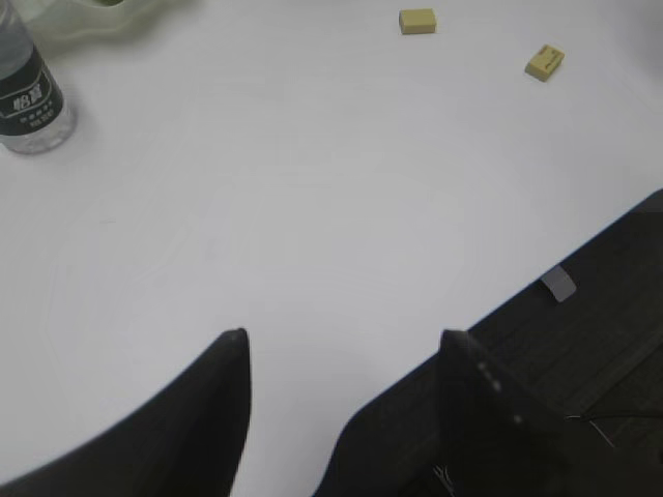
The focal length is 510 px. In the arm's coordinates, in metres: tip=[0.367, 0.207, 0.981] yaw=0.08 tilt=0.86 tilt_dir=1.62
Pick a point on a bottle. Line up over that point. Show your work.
Bottle: pixel (37, 119)
Spot straight below the gripper: (321, 449)
Error right in the image ≈ -0.212 m
Error up in the image ≈ 0.217 m
Image right, in the arm's axes = (cos(yaw), sin(yaw)) = (cos(0.08), sin(0.08)) = (0.997, 0.080)
Image up, in the arm's axes = (-sin(yaw), cos(yaw)) = (-0.080, 0.997)
Move = error right × image right + error up × image up = -0.212 × (0.997, 0.080) + 0.217 × (-0.080, 0.997) = (-0.229, 0.199) m
Goal = tip + move = (0.367, 0.207) + (-0.229, 0.199) = (0.138, 0.406) m
Length of the move = √((-0.229)² + 0.199²) = 0.303 m
Lined up before moving (within 0.02 m)? 0.303 ≥ 0.02, so no
